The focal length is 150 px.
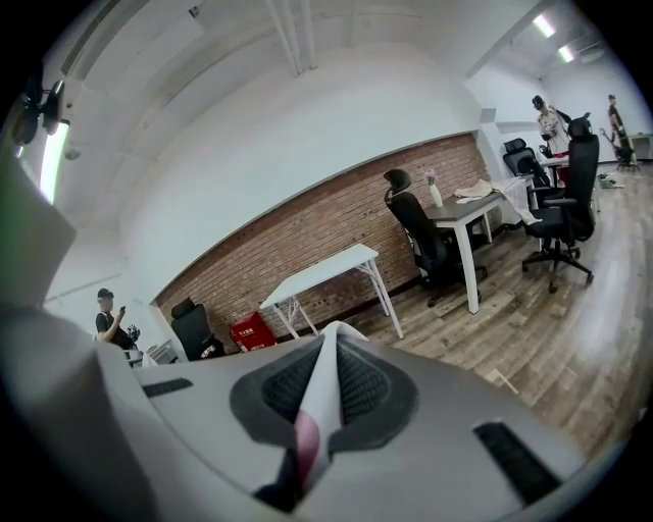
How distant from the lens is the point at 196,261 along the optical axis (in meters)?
1.528

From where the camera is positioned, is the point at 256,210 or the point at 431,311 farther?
the point at 256,210

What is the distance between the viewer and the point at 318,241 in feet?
5.135

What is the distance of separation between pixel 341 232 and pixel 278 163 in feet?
3.037

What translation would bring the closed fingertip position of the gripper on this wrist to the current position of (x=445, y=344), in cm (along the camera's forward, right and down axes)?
(72.2, 79.2, 49.9)

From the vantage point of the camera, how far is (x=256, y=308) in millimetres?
1739

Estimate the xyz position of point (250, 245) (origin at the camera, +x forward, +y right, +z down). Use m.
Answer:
(1.588, -0.872, -0.194)

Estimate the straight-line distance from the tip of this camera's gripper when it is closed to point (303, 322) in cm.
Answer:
180.7

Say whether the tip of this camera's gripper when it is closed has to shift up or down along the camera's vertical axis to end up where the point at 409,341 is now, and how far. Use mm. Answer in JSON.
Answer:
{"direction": "down", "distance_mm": 544}

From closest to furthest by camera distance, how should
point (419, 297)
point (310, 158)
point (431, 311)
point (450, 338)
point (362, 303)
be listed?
point (450, 338), point (431, 311), point (310, 158), point (419, 297), point (362, 303)

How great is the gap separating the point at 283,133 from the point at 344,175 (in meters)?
0.753

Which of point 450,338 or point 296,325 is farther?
point 296,325

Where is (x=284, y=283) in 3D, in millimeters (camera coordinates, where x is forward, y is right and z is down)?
(1258, -380, 178)

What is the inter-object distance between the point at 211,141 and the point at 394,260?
8.030 ft

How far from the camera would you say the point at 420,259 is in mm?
1188

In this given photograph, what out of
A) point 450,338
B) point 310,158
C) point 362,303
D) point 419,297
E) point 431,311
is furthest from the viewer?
point 362,303

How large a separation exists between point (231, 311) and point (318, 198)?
1.762m

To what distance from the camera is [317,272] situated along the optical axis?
3.429 feet

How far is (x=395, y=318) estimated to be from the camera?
40.75 inches

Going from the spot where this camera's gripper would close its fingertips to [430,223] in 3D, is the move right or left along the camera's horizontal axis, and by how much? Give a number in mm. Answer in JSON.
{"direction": "right", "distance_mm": 707}

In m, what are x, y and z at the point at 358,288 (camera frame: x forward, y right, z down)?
(1.659, 0.319, 0.277)

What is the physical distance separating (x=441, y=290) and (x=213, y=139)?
291.4 centimetres

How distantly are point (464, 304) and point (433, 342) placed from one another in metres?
0.456

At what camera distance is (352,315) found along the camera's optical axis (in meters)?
1.717

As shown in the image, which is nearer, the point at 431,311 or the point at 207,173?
the point at 431,311

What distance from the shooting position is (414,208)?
916mm

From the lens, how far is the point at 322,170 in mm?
1303
